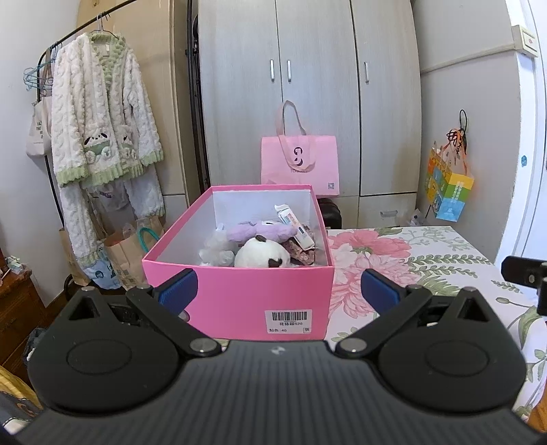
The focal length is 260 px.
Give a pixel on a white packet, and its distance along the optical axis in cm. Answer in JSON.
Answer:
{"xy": [304, 236], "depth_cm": 41.6}

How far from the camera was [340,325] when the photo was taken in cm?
29.5

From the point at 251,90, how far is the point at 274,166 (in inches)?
13.95

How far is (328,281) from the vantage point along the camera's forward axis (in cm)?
23.8

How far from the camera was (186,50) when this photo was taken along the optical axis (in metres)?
1.134

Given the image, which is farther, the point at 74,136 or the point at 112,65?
the point at 112,65

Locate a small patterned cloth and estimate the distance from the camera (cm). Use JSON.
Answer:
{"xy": [301, 254], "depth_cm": 41.5}

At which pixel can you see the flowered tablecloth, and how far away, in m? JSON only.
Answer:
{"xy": [427, 260], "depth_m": 0.408}

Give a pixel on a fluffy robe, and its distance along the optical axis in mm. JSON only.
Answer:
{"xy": [103, 116], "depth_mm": 774}

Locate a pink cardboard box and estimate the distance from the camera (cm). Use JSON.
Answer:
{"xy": [239, 298], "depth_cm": 25.2}

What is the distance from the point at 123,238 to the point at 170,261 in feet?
3.325

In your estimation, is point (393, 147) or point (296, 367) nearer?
point (296, 367)

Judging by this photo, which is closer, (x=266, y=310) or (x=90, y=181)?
(x=266, y=310)

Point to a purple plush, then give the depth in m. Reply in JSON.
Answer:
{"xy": [260, 231], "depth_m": 0.389}

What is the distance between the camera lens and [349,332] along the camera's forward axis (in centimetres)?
28.1

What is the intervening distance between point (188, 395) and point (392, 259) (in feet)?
1.497

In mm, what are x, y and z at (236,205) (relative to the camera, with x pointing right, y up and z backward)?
(-81, 12, -519)

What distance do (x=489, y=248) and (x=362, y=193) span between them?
26.52 inches

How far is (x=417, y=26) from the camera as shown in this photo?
93.4 centimetres

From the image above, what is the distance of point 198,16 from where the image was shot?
0.865 meters

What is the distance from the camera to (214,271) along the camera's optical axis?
0.240 metres

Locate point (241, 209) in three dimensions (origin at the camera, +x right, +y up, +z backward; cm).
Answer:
(-7.1, 0.5, -52.1)

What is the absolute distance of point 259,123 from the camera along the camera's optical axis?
3.508 feet
